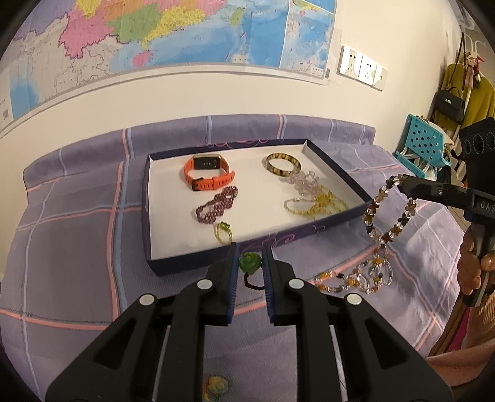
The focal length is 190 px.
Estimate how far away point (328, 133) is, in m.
0.477
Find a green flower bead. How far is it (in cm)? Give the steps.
Pixel: (250, 261)
Endpoints: (242, 271), (257, 253)
Span in pixels = √((257 − 242)² + (271 − 253)²) = 23 px
Physical span ≈ 1.5 cm
Distance = focal length × physical span / span in pixels = 190 × 1.5 / 23 = 12.4 cm
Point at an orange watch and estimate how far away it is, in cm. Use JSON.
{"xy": [200, 162], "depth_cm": 27.7}
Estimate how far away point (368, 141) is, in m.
0.565
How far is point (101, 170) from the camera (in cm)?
25.1
